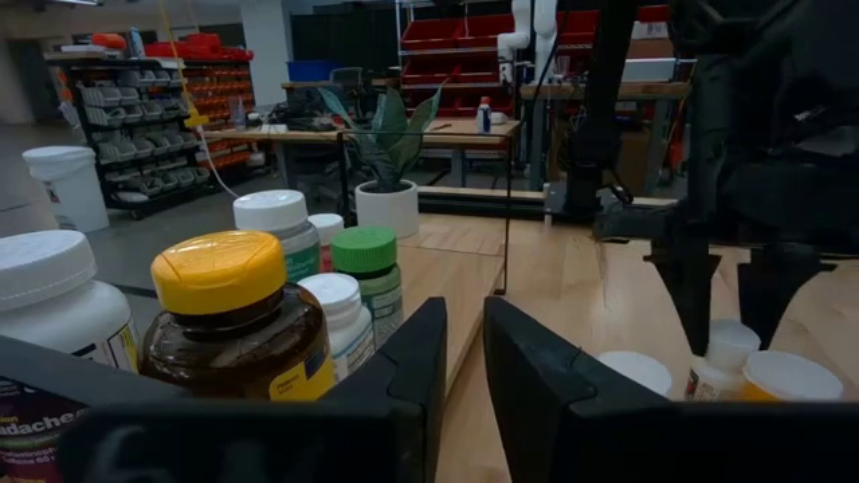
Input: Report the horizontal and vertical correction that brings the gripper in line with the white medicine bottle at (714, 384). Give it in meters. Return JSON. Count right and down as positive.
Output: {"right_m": 0.190, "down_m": 0.142}
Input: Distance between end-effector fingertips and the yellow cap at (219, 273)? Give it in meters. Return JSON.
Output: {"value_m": 0.095}
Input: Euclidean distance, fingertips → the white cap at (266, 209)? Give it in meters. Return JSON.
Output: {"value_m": 0.233}
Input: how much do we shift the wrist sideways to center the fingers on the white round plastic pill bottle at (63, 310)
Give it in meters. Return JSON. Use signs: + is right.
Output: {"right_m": -0.174}
